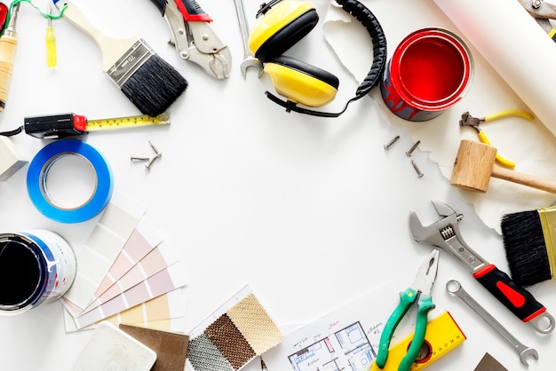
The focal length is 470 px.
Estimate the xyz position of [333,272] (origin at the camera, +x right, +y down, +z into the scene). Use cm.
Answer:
(11, 17, 91)

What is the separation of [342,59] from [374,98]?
0.10 m

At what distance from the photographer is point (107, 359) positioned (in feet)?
2.89

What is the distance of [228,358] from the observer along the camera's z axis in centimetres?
90

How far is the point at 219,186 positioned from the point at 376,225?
0.31 meters

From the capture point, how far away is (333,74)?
88cm

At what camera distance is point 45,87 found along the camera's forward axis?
0.93 metres

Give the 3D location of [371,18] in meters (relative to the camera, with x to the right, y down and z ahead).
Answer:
(0.17, -0.31, 0.88)

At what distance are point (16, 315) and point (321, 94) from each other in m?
0.72

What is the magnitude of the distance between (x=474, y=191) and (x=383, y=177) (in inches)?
6.8

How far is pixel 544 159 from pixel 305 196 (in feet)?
1.51

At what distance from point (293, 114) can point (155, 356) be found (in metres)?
0.53

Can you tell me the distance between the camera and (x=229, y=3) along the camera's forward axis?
0.92 meters

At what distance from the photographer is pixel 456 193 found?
0.91 metres

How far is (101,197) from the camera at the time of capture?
89 cm

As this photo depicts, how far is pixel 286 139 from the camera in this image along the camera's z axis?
3.02 feet

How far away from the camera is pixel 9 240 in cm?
81

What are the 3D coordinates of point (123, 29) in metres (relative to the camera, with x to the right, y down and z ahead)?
(-0.30, -0.30, 0.92)
